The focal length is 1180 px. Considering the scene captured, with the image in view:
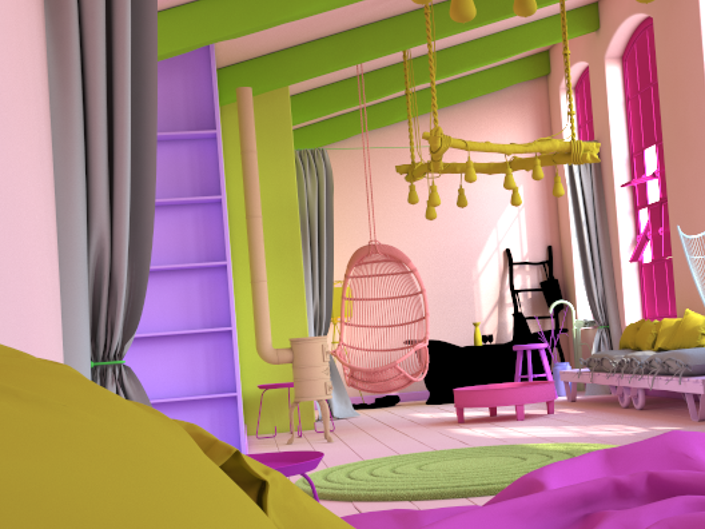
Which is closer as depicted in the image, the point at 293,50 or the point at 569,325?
the point at 293,50

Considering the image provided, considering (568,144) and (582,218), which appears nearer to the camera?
(568,144)

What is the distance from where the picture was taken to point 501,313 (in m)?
14.3

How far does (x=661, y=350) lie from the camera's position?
968 centimetres

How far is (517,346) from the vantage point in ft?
39.6

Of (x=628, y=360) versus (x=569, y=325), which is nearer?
(x=628, y=360)

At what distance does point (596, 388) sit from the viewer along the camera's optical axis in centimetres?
1227

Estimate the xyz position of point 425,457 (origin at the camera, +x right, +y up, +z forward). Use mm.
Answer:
(425, -1130, 6887)

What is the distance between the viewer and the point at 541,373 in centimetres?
1302

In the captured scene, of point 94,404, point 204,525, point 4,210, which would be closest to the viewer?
point 204,525

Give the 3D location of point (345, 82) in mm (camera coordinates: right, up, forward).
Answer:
(-61, 1827, 12082)

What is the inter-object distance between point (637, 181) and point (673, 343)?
252cm

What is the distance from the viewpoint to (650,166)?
12274 mm

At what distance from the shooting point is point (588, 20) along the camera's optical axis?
12366 millimetres

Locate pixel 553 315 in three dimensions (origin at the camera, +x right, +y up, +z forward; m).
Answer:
(2.42, -0.62, 14.12)

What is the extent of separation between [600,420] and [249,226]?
313cm

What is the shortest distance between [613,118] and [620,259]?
58.5 inches

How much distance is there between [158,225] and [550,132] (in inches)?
276

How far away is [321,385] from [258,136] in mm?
2710

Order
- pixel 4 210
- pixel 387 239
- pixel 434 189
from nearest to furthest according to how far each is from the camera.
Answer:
1. pixel 4 210
2. pixel 434 189
3. pixel 387 239

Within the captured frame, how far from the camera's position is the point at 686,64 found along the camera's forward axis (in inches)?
396

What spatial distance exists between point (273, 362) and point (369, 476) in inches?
129

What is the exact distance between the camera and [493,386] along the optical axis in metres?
10.5
